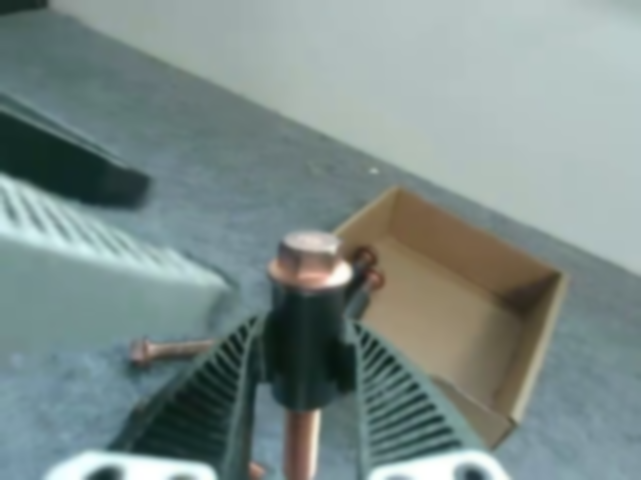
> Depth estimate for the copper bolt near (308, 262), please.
The depth is 10.8cm.
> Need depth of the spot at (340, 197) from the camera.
Around 45.7cm.
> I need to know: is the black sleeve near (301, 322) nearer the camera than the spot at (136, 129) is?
Yes
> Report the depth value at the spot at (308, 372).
I'd estimate 11.7cm.
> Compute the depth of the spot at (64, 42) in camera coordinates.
Maybe 61.3cm.
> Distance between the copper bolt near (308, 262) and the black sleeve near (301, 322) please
About 1.5cm apart.
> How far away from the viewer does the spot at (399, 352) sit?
That's 10.8cm.
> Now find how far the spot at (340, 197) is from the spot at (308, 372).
Roughly 34.9cm in a straight line.
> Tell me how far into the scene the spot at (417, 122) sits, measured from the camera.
The camera is 49.2cm from the spot at (417, 122).
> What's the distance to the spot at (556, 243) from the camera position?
Its depth is about 47.5cm.
